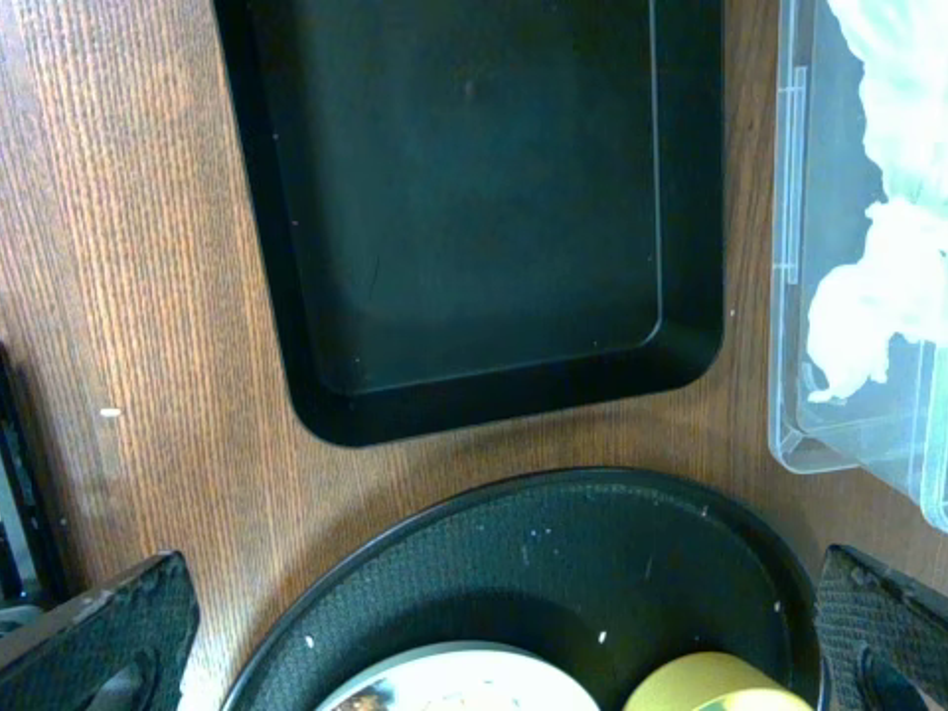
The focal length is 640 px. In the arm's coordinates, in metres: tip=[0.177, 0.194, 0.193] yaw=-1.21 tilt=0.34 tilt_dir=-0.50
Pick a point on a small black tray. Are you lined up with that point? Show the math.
Small black tray: pixel (480, 137)
Spot straight below the gripper: (389, 328)
Offset right in the picture ≈ 0.041 m
Offset up in the picture ≈ 0.084 m
Picture right, in the arm's axes = (cos(yaw), sin(yaw)) = (cos(-1.21), sin(-1.21)) = (0.353, -0.936)
Picture up, in the arm's axes = (-sin(yaw), cos(yaw)) = (0.936, 0.353)
Move = offset right · picture right + offset up · picture up = 0.041 · (0.353, -0.936) + 0.084 · (0.936, 0.353) = (0.093, -0.009) m
Target = tip + move = (0.177, 0.194) + (0.093, -0.009) = (0.270, 0.185) m
Length of the move = √(0.093² + (-0.009)²) = 0.093 m
Lined up (within 0.02 m)? 0.093 ≥ 0.02, so no
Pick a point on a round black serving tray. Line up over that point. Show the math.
Round black serving tray: pixel (609, 569)
Spot straight below the gripper: (389, 328)
Offset right in the picture ≈ 0.114 m
Offset up in the picture ≈ -0.139 m
Picture right, in the arm's axes = (cos(yaw), sin(yaw)) = (cos(-1.21), sin(-1.21)) = (0.353, -0.936)
Picture up, in the arm's axes = (-sin(yaw), cos(yaw)) = (0.936, 0.353)
Move = offset right · picture right + offset up · picture up = 0.114 · (0.353, -0.936) + (-0.139) · (0.936, 0.353) = (-0.090, -0.156) m
Target = tip + move = (0.177, 0.194) + (-0.090, -0.156) = (0.087, 0.038) m
Length of the move = √((-0.090)² + (-0.156)²) = 0.180 m
Already lined up (within 0.02 m)? 0.180 ≥ 0.02, so no
